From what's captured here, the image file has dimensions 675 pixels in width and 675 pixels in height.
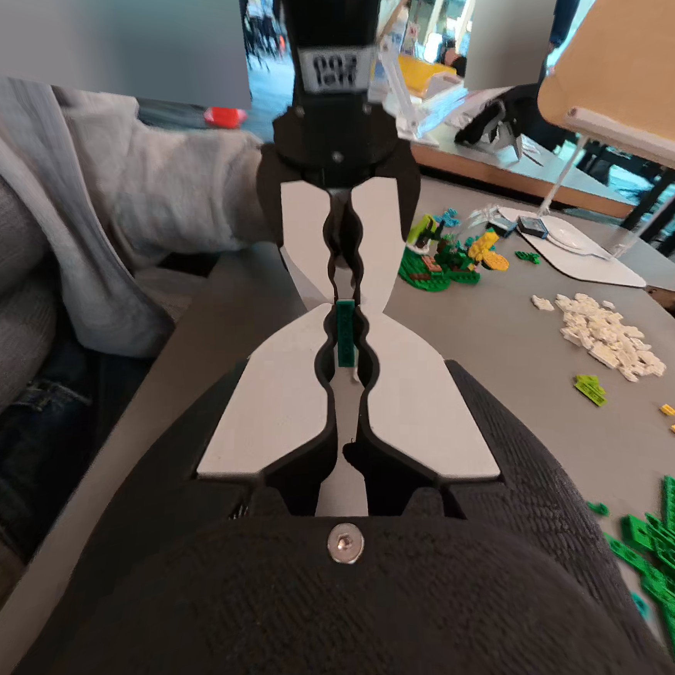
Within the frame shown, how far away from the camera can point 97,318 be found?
0.276 meters

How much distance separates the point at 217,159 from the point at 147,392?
19.2 cm

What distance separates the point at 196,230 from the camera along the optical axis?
0.274m

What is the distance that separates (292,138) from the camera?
175 millimetres

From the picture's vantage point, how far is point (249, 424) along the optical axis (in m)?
0.076

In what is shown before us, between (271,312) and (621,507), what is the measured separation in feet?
0.923

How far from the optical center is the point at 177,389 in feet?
0.653

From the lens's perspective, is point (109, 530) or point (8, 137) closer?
point (109, 530)

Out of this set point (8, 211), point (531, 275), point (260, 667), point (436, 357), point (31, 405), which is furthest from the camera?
point (531, 275)

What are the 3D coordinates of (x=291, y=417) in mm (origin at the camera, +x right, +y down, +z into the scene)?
(-11, 20, 78)

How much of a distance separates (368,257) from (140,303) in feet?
0.751

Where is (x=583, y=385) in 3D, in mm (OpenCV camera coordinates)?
(217, 43, 267)

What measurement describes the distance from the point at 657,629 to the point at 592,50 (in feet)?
2.099

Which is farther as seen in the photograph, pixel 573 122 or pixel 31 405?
pixel 573 122

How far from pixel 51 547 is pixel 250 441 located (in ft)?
0.452

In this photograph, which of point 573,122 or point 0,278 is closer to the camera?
point 0,278

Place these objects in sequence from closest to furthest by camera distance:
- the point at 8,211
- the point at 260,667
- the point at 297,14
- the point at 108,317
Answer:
the point at 260,667 → the point at 297,14 → the point at 8,211 → the point at 108,317

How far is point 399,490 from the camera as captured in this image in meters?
0.073

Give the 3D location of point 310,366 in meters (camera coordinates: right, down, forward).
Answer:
(-0.008, 0.009, 0.093)

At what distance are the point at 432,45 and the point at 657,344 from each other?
5.955 meters

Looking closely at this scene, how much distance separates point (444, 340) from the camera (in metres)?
0.280

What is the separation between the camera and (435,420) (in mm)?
75

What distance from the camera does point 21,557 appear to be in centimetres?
21.7
